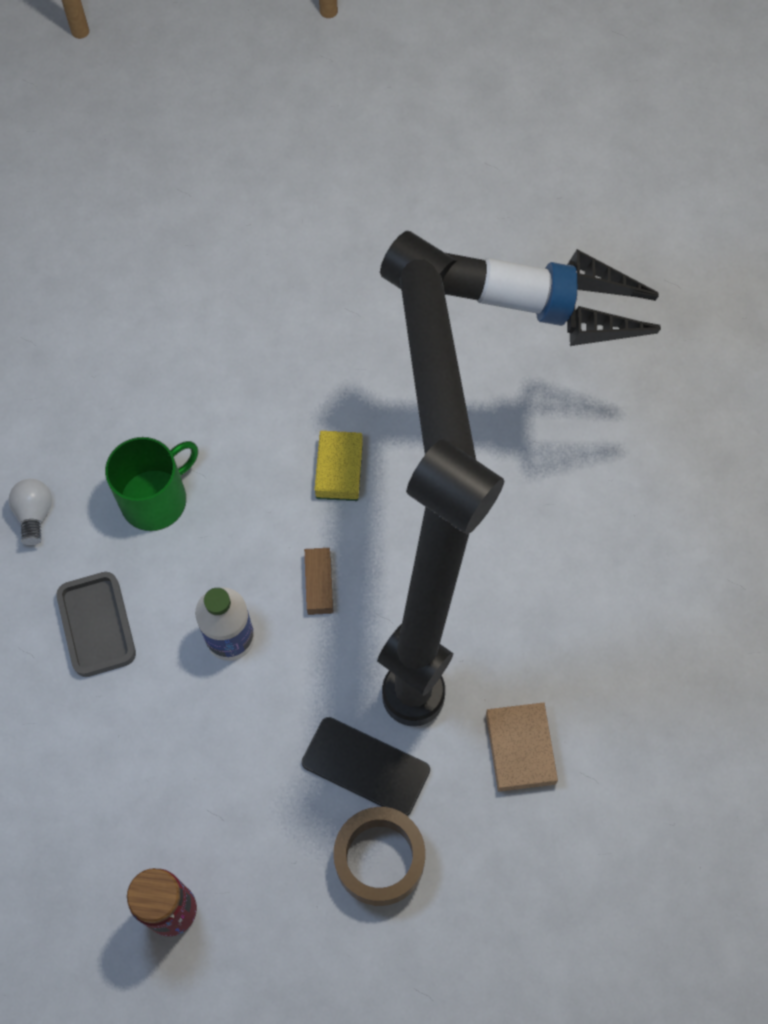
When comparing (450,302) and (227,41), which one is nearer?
(450,302)

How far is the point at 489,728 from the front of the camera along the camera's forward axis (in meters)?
1.620

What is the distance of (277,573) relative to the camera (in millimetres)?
1720

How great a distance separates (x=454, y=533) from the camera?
120.4 cm

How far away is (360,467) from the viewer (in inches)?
69.40

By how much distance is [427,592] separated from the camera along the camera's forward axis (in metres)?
1.312

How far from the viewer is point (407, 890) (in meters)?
1.519

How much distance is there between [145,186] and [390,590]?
2.334 ft

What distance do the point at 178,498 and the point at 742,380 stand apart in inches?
30.19

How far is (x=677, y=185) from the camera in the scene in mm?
1948

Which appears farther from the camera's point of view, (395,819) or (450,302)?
(450,302)

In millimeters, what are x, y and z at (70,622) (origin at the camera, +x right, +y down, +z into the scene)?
(-391, 138, 1693)

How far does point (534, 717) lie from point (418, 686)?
0.205m

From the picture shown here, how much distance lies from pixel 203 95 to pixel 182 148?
100 mm

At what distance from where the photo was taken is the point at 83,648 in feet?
5.510

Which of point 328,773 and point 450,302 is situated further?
point 450,302

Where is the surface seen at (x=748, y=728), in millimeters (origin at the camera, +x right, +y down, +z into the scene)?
(440, 261, 1637)
